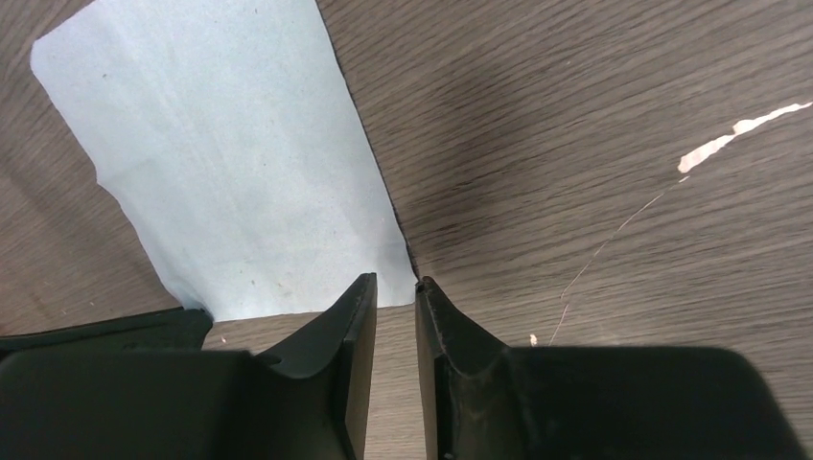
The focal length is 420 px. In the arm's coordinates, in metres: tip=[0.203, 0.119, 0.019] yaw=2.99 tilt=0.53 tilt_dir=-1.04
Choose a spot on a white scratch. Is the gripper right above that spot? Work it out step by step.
White scratch: pixel (738, 128)
Spot straight below the gripper: (404, 269)
Gap right in the picture ~ 0.090 m
Gap up in the picture ~ 0.061 m
Picture right, in the arm's axes = (cos(yaw), sin(yaw)) = (cos(2.99), sin(2.99)) = (-0.989, 0.151)
Picture up, in the arm's axes = (-sin(yaw), cos(yaw)) = (-0.151, -0.989)
Move = gap right * picture right + gap up * picture up = 0.090 * (-0.989, 0.151) + 0.061 * (-0.151, -0.989) = (-0.098, -0.047) m
New position = tip + move = (0.203, 0.119) + (-0.098, -0.047) = (0.105, 0.072) m
Length of the move = sqrt((-0.098)**2 + (-0.047)**2) = 0.109 m
Lined up (within 0.02 m)? 0.109 >= 0.02, so no
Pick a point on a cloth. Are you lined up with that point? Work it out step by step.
Cloth: pixel (230, 172)
Spot straight below the gripper: (404, 269)
Gap right in the picture ~ -0.072 m
Gap up in the picture ~ 0.032 m
Picture right, in the arm's axes = (cos(yaw), sin(yaw)) = (cos(2.99), sin(2.99)) = (-0.989, 0.151)
Picture up, in the arm's axes = (-sin(yaw), cos(yaw)) = (-0.151, -0.989)
Move = gap right * picture right + gap up * picture up = -0.072 * (-0.989, 0.151) + 0.032 * (-0.151, -0.989) = (0.066, -0.043) m
New position = tip + move = (0.203, 0.119) + (0.066, -0.043) = (0.269, 0.076) m
Length of the move = sqrt(0.066**2 + (-0.043)**2) = 0.079 m
Lined up (within 0.02 m)? 0.079 >= 0.02, so no
